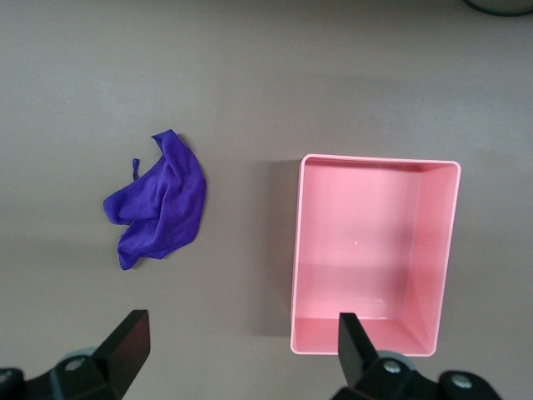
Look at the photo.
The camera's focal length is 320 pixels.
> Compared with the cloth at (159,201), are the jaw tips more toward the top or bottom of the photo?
The jaw tips are closer to the bottom edge than the cloth at (159,201).
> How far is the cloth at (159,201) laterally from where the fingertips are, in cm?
Probably 16.8 cm to the left.
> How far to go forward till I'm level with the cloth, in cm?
Roughly 38.2 cm.
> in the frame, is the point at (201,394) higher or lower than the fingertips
The point at (201,394) is lower in the frame.
